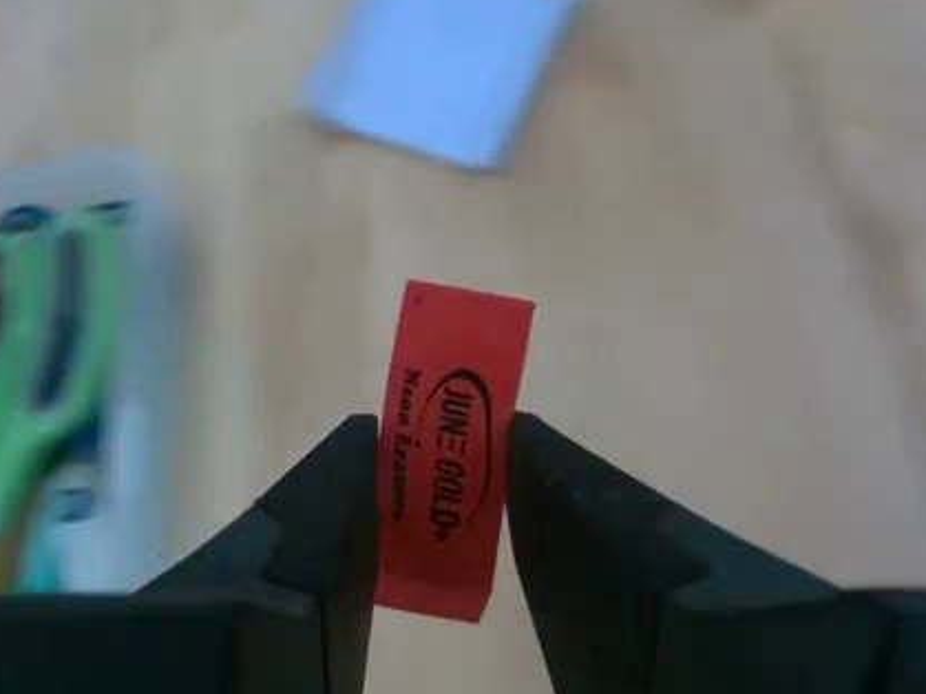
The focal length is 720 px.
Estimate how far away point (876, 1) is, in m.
0.223
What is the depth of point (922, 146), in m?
0.204
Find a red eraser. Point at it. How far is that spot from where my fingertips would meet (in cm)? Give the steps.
Where the fingertips would meet: pixel (445, 449), depth ≈ 11.0 cm
Red eraser: pixel (449, 398), depth ≈ 10.1 cm
Forward = object depth - fingertip depth = 10.1 - 11.0 = -0.9 cm
Right of the fingertips ≈ 0.0 cm
Down from the fingertips ≈ -0.9 cm
Distance = sqrt(forward^2 + right^2 + down^2) = sqrt((-0.9)^2 + 0.0^2 + (-0.9)^2) = 1.3 cm
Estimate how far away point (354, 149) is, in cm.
26.0
